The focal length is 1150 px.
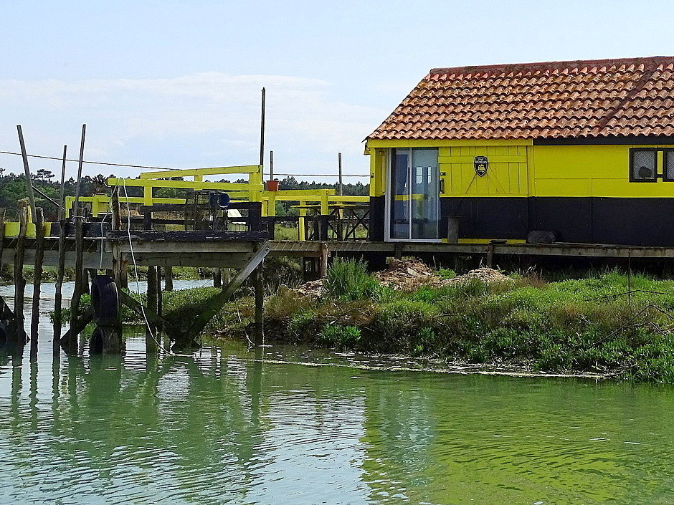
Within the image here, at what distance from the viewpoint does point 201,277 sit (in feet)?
143

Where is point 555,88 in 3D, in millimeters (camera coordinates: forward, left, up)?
(27050, -5164, 3884)

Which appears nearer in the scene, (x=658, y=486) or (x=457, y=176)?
(x=658, y=486)

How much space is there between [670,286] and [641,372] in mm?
3969

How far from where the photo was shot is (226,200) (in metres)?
25.6

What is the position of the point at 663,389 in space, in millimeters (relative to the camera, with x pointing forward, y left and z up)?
(17100, -4892, -2051)

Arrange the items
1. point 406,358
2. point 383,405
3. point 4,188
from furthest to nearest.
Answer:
1. point 4,188
2. point 406,358
3. point 383,405

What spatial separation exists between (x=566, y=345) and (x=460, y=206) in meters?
7.73

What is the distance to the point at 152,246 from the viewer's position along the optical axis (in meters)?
20.7

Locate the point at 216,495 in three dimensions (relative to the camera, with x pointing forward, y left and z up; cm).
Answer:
(1116, 117, -236)

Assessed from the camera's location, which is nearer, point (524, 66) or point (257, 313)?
point (257, 313)

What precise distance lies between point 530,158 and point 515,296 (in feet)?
18.0

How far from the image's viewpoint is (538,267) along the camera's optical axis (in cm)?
2539

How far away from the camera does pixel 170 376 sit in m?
18.8

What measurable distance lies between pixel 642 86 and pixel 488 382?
36.1 feet

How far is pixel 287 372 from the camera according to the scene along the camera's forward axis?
62.4ft

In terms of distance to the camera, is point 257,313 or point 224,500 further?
point 257,313

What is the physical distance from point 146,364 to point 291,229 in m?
32.4

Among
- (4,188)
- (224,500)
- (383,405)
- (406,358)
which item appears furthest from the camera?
(4,188)

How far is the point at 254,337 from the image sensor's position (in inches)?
895

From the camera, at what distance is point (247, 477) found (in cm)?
1189

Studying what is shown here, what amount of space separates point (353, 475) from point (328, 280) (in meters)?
11.5

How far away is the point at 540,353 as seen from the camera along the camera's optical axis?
19.1 meters
